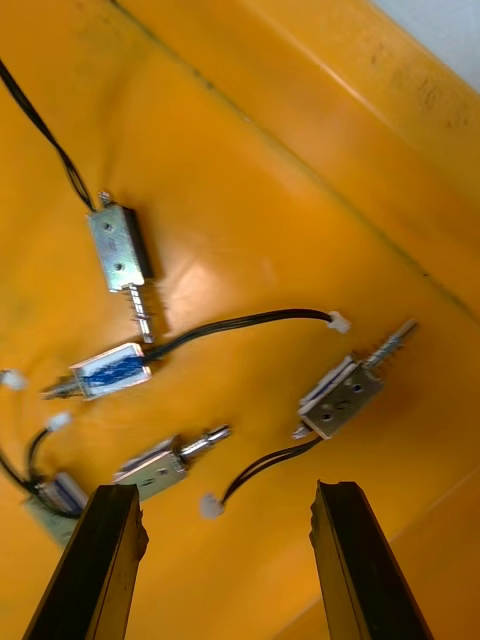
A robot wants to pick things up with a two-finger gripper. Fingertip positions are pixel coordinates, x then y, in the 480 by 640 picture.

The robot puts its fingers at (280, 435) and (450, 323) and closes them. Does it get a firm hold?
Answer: No

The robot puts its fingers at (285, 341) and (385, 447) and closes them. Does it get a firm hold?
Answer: Yes

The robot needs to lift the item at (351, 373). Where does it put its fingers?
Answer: [[325, 338], [394, 405]]

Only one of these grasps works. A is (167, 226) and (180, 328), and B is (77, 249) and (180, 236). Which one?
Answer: B

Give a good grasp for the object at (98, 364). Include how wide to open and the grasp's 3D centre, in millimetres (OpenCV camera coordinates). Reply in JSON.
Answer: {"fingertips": [[124, 190], [165, 390]], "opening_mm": 80, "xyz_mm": [-34, -7, 155]}

